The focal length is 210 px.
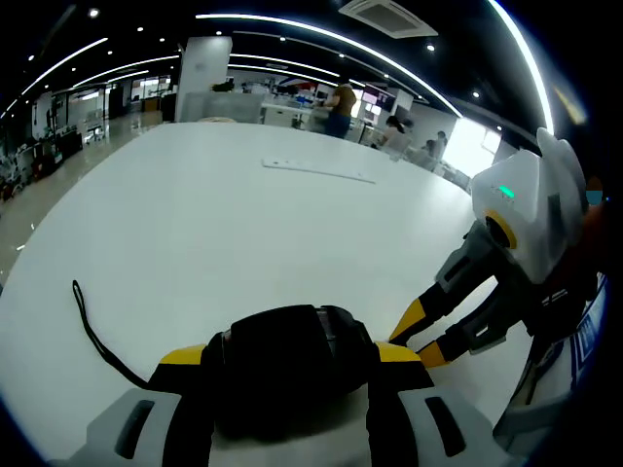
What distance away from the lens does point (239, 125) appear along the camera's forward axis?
2.549 ft

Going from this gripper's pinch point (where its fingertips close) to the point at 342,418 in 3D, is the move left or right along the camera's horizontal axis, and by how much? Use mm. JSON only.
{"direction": "right", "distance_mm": 27}

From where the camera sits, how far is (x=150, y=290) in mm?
149

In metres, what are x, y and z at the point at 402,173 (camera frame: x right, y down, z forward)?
(0.440, -0.314, 0.767)

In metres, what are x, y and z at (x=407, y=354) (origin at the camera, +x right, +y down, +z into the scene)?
(0.055, 0.054, 0.084)

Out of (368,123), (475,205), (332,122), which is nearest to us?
(475,205)

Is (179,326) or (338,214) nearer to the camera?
(179,326)

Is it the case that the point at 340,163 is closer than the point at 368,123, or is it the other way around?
the point at 340,163

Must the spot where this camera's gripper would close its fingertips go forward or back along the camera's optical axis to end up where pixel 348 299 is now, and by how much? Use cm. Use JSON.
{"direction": "forward", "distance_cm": 8.4}

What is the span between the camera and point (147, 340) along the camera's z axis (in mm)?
117

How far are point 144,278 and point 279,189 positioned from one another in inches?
10.12

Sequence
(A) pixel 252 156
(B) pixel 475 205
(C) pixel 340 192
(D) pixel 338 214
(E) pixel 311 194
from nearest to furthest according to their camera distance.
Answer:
(B) pixel 475 205, (D) pixel 338 214, (E) pixel 311 194, (C) pixel 340 192, (A) pixel 252 156

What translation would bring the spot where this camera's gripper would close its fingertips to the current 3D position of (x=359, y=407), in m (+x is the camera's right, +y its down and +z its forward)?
(0.042, 0.064, 0.003)

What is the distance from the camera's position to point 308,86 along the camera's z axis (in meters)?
4.632

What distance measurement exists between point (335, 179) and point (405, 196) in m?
0.227

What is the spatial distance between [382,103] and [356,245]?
392.7 centimetres

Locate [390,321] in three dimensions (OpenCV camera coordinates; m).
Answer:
(0.093, 0.076, 0.188)

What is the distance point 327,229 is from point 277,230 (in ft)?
0.235

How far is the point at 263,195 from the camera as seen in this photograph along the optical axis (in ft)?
1.038

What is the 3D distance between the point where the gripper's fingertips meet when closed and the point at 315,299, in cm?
7.7

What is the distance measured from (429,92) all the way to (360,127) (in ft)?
10.500

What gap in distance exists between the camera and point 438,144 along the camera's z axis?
2.817 metres

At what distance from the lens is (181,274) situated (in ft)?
0.566

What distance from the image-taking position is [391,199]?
0.453 meters

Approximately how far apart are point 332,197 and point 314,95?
593.1cm

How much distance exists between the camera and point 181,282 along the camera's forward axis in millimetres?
166

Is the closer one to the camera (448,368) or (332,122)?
(448,368)
